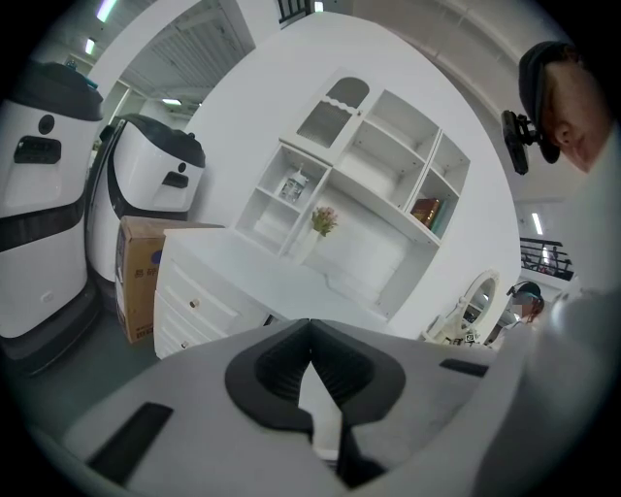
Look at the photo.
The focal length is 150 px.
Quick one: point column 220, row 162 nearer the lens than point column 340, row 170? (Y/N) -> N.
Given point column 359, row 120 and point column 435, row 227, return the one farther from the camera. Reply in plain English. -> Given point column 359, row 120 and point column 435, row 227, the farther one from the lens is point column 435, row 227.
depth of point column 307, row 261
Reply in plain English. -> In this image, the depth of point column 307, row 261 is roughly 923 mm.
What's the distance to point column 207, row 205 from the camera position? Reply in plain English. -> Looking through the camera, point column 207, row 205 is about 919 mm away.
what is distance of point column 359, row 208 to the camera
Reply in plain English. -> Seen from the camera, point column 359, row 208 lies at a depth of 863 mm.
